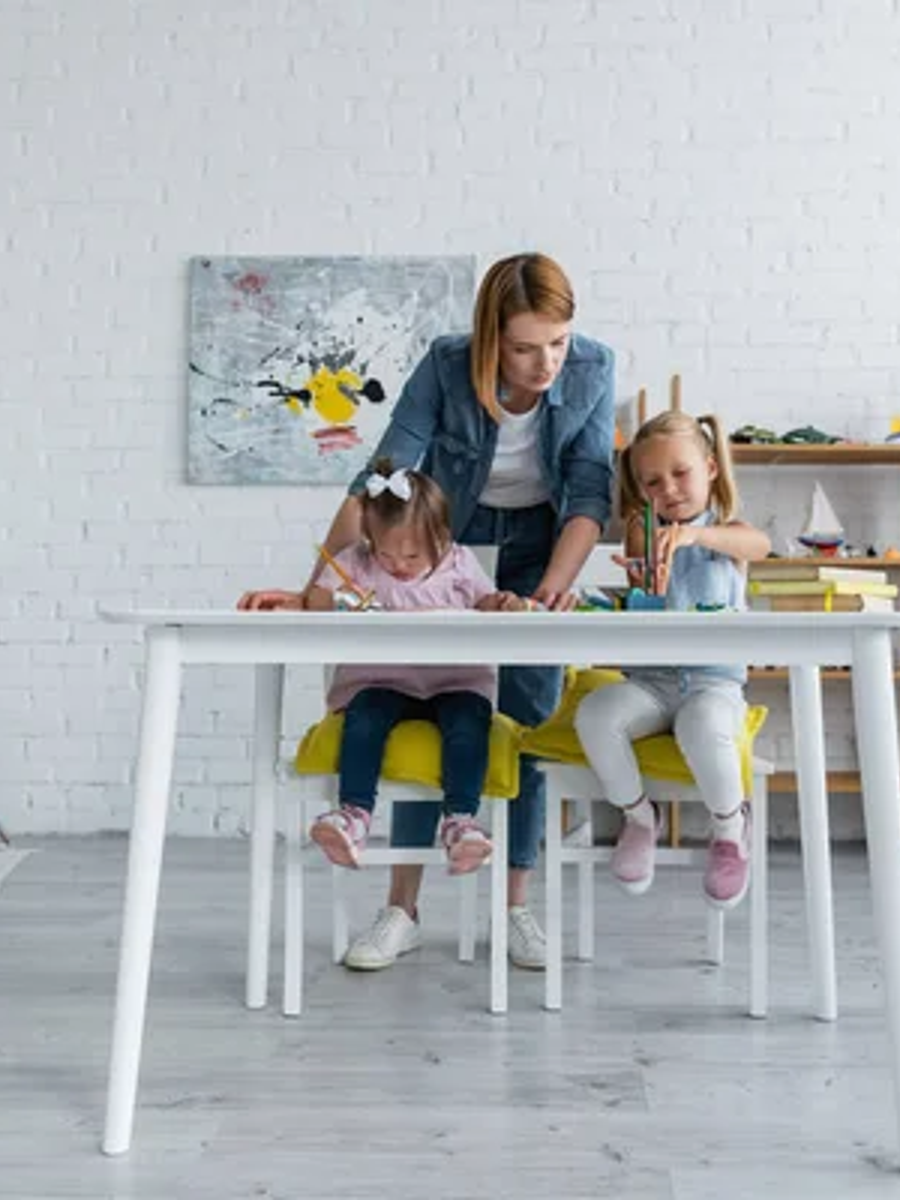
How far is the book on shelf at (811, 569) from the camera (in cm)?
205.7
